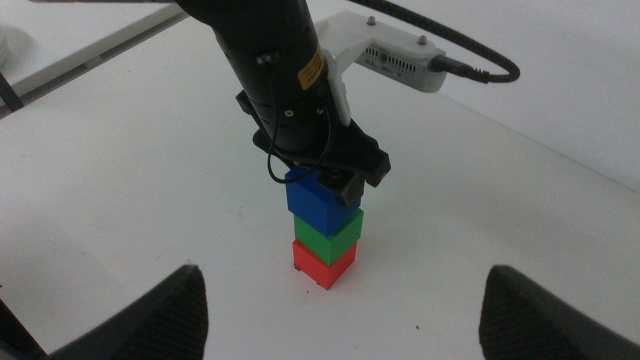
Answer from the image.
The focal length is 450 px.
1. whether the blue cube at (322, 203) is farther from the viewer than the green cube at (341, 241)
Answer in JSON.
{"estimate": false}
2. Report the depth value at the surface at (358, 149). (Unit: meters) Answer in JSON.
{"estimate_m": 0.311}
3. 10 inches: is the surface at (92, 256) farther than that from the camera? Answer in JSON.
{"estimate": true}
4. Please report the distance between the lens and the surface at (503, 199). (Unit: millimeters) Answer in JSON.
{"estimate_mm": 582}
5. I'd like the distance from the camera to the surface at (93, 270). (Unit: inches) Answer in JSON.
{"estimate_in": 20.0}
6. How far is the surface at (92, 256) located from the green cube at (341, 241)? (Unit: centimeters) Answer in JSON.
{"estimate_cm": 29.1}
